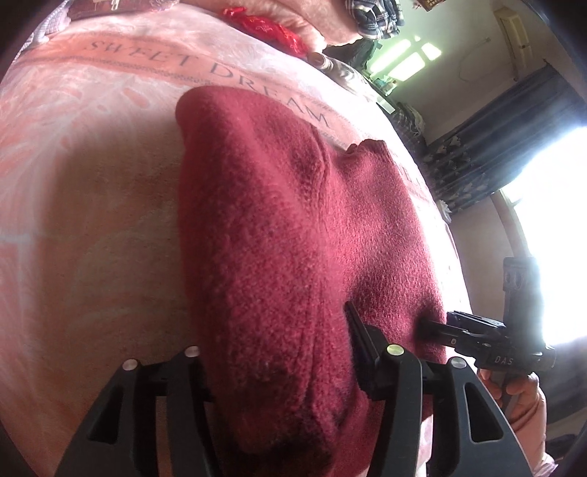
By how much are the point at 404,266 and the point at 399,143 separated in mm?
635

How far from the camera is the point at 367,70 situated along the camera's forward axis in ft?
4.45

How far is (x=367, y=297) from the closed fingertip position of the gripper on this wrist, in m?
0.05

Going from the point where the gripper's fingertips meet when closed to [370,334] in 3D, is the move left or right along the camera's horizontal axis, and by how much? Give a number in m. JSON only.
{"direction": "right", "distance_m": 0.034}

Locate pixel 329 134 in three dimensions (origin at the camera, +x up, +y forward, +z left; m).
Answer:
(0.169, 0.298, -0.054)

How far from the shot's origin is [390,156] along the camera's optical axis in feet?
0.79

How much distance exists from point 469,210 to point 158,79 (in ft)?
7.70

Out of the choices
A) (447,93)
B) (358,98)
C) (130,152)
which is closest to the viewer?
(130,152)

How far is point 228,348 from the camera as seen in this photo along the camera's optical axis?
67 mm

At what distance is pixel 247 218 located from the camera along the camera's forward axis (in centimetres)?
8.2

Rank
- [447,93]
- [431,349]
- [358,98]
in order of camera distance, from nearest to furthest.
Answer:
[431,349] → [358,98] → [447,93]

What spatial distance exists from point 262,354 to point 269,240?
4.1 centimetres

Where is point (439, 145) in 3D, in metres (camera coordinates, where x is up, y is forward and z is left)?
(1.158, 1.908, -1.630)

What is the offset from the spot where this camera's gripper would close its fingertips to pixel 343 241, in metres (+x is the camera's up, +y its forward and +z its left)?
(0.040, 0.011, -0.033)

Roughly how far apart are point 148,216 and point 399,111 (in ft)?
6.71

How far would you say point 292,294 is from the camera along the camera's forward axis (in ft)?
0.26

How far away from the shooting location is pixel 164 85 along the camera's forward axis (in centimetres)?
15.5

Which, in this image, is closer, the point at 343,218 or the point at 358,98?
the point at 343,218

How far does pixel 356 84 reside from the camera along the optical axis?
54.4cm

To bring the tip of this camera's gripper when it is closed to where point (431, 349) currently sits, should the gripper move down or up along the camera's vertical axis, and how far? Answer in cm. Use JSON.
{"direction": "down", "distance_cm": 5.1}

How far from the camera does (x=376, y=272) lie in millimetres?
149

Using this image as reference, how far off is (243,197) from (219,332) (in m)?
0.05

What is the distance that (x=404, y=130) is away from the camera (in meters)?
1.66

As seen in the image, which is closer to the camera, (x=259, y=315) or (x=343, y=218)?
(x=259, y=315)

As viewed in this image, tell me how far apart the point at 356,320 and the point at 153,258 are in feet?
0.36

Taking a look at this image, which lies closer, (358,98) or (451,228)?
(358,98)

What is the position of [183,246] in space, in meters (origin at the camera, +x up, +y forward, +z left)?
(0.001, 0.081, 0.043)
